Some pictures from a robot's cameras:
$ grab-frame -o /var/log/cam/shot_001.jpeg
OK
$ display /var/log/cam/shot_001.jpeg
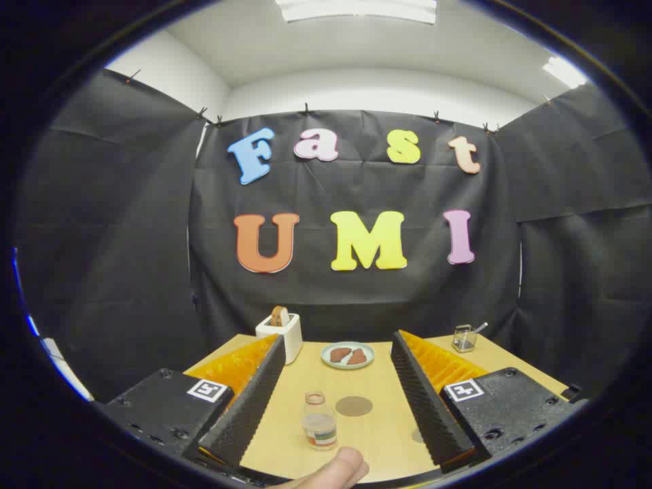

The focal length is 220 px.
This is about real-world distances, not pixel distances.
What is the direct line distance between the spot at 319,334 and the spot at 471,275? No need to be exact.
Around 813 mm.

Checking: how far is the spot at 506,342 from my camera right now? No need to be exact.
Around 840 mm.

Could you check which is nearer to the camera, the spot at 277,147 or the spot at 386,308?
The spot at 386,308.

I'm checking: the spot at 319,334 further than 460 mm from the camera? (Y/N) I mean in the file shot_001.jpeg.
Y.

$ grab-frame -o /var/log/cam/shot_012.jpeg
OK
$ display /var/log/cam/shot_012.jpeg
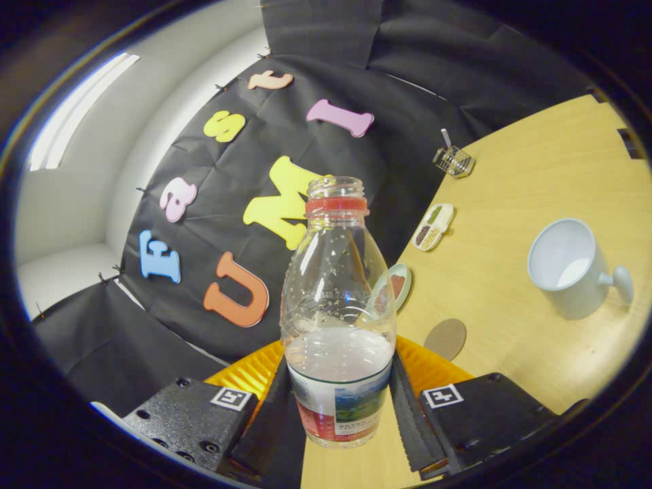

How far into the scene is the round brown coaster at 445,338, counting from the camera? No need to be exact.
Around 301 mm.

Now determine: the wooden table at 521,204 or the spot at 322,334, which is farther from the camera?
The wooden table at 521,204.

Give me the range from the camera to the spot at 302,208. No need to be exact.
Around 848 mm.

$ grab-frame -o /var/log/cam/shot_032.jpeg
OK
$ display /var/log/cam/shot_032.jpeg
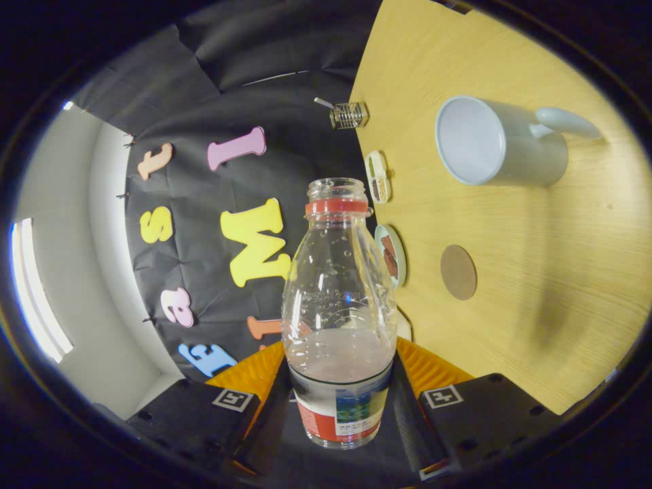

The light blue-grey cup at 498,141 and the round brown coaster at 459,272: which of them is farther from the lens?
The round brown coaster.

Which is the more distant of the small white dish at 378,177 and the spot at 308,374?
The small white dish at 378,177.

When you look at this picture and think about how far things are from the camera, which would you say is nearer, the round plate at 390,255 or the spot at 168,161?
The round plate at 390,255.

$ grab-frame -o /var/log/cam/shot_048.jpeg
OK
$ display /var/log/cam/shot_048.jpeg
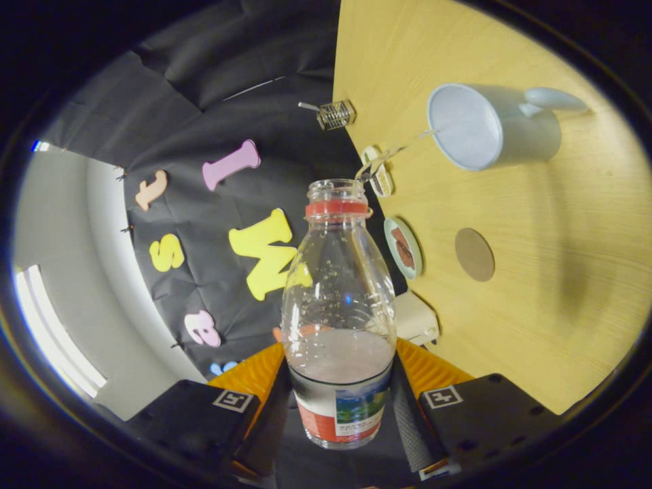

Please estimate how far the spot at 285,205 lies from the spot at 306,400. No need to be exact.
Around 807 mm.

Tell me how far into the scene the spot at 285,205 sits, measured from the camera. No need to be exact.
Around 838 mm.

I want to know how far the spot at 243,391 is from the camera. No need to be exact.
Around 73 mm.

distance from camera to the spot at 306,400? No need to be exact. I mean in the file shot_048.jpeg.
Around 91 mm.

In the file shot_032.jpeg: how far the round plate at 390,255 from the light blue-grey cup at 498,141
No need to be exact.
Around 490 mm.

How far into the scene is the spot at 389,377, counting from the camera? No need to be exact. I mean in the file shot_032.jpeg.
Around 94 mm.

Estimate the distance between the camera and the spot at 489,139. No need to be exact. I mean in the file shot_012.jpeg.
Around 495 mm.

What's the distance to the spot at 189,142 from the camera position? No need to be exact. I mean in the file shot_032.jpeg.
Around 836 mm.

